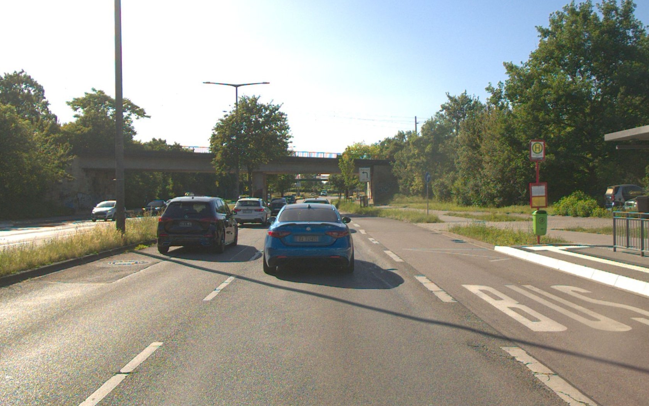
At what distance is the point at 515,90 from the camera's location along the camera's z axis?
42565 mm

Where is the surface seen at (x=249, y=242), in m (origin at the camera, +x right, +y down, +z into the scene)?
(-2.64, 1.34, 22.04)

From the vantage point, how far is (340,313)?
848 cm

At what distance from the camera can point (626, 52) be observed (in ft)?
128

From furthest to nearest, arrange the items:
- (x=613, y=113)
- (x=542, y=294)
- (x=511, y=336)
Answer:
(x=613, y=113) → (x=542, y=294) → (x=511, y=336)

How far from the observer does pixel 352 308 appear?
9.02 m

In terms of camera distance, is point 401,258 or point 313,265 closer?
point 313,265

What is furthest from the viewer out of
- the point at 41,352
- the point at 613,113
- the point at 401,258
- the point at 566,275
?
the point at 613,113

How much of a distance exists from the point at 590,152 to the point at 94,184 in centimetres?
4980

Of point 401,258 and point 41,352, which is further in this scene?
point 401,258

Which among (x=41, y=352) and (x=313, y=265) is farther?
(x=313, y=265)

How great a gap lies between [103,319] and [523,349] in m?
5.17

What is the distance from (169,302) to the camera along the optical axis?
9.54m

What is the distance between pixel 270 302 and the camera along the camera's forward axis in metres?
9.34

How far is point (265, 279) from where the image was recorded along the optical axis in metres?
12.3

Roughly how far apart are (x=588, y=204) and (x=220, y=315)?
2920 centimetres

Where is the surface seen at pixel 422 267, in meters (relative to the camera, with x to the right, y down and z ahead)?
(2.25, 1.42, 14.29)

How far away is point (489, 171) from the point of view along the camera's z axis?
1773 inches

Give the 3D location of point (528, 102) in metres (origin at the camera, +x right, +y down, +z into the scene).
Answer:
(13.79, -6.50, 41.80)

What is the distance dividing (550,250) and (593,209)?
694 inches

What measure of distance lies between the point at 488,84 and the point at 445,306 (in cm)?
3541

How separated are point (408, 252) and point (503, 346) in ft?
38.4

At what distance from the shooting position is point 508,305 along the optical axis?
9.25m
